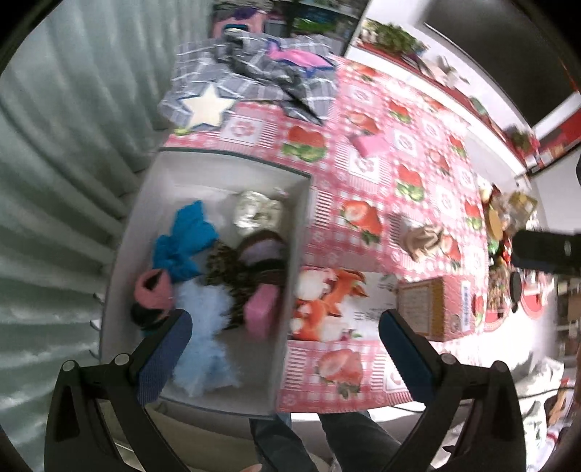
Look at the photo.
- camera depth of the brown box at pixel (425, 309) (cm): 22.4
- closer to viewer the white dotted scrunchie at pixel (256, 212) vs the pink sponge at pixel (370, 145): white dotted scrunchie
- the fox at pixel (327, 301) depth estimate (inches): 10.1
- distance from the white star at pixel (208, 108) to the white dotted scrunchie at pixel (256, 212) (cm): 25.2
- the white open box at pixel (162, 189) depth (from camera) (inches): 11.0
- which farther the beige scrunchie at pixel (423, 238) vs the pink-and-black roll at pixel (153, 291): beige scrunchie
